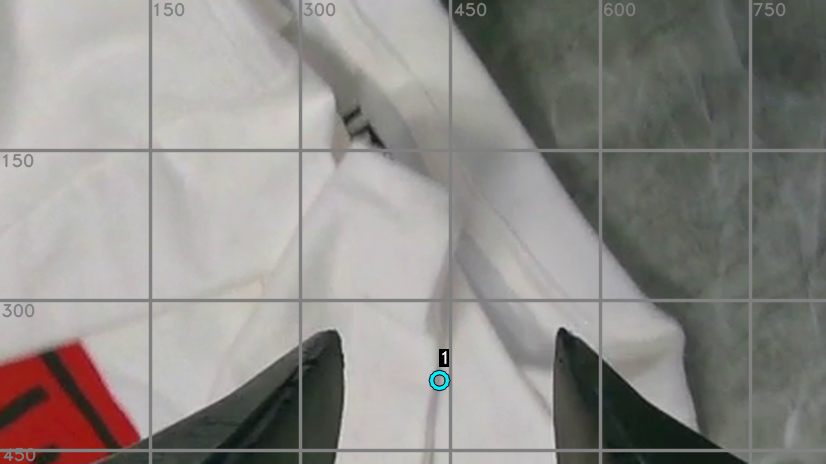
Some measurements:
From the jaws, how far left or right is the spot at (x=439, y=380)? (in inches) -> I'd say 0.2 inches left.
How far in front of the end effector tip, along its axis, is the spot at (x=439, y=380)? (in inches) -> I'd say 1.6 inches.
